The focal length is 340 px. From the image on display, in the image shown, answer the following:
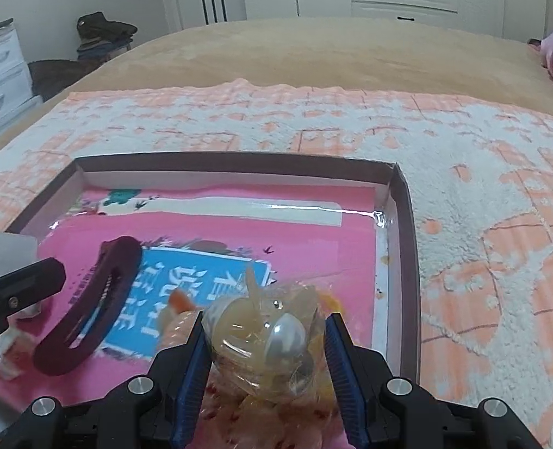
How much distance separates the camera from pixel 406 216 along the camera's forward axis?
0.630 ft

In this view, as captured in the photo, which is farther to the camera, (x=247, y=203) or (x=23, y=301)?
(x=247, y=203)

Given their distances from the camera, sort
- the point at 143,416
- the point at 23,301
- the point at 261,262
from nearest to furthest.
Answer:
the point at 143,416, the point at 23,301, the point at 261,262

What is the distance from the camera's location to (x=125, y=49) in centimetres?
199.5

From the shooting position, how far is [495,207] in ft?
0.765

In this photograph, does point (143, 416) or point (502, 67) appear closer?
point (143, 416)

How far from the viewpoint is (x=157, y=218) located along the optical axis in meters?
0.260

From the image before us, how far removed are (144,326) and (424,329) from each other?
164mm

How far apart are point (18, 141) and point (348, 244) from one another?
1.995 feet

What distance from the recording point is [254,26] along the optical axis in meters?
1.166

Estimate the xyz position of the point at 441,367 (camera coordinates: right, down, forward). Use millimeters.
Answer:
(87, 74, 149)

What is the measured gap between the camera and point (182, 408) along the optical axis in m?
0.068

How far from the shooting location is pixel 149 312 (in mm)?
190

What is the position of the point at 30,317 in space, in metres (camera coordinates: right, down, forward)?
(-0.180, 0.066, 0.189)

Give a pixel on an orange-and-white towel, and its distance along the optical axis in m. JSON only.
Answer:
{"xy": [545, 264], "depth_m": 0.185}

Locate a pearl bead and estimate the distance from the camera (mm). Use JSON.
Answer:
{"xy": [287, 337], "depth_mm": 92}

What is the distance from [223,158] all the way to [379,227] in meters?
0.132

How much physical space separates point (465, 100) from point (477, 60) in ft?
1.396

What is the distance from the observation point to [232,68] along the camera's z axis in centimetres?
60.8
